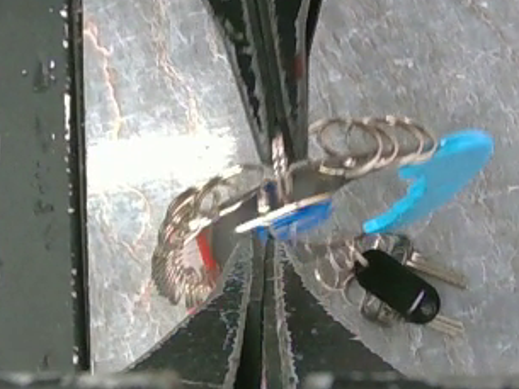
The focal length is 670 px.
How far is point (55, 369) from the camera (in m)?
0.331
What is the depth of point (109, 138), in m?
0.360
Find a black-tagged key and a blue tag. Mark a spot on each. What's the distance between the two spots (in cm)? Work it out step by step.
Black-tagged key: at (382, 274), depth ≈ 33.1 cm
Blue tag: at (465, 152), depth ≈ 21.3 cm
Offset across the image ≈ 5.9 cm
Depth offset = 33.1 - 21.3 = 11.8 cm
Straight-line distance = √(offset across the image² + depth offset²) = √(5.9² + 11.8²) = 13.2 cm
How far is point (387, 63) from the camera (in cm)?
36.8
